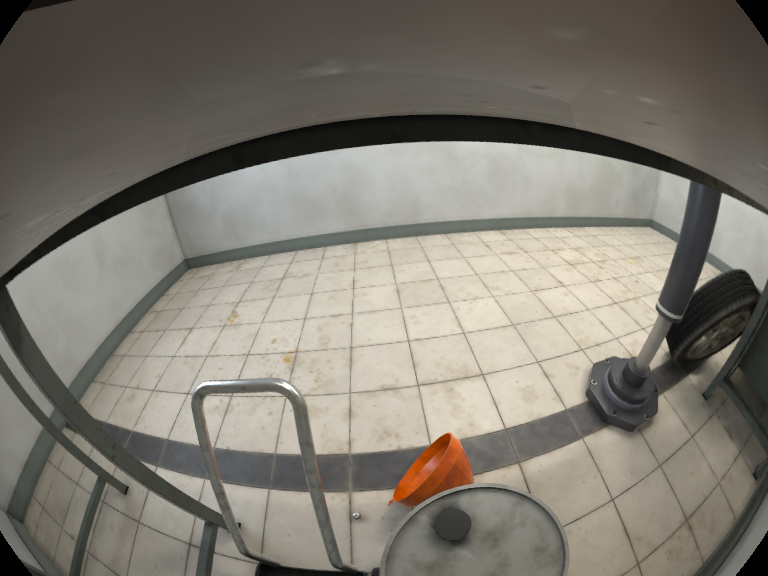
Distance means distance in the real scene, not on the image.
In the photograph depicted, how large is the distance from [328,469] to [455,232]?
7.023ft

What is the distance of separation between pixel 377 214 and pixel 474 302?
1.21m

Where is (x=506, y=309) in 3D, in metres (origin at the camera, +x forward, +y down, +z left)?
(1.369, 0.115, -0.658)

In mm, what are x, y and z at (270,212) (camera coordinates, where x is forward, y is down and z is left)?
(2170, -653, 981)

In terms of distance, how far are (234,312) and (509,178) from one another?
2.45 meters

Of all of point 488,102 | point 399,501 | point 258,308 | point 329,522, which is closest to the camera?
point 488,102

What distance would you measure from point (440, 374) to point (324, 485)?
614 millimetres

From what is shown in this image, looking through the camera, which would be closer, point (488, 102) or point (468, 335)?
point (488, 102)

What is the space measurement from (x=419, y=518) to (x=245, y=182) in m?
2.44

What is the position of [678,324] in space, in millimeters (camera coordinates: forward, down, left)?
(670, 155, -1253)

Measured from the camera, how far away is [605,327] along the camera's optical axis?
1.12m

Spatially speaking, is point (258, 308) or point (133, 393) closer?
point (133, 393)

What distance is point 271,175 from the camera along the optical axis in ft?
6.59

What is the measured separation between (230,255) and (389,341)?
191.3 centimetres

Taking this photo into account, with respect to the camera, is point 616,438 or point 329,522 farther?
point 616,438

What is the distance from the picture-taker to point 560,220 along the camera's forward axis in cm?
236.9

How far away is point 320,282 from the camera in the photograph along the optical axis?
1.81m

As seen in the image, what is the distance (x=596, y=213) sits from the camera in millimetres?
2347

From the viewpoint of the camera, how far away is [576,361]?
38.62 inches

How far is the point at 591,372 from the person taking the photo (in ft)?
2.85

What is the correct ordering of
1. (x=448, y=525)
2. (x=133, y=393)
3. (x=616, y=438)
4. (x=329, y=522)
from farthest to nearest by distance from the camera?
1. (x=133, y=393)
2. (x=616, y=438)
3. (x=329, y=522)
4. (x=448, y=525)

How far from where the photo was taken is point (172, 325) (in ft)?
4.90

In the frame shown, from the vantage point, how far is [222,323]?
1480 mm
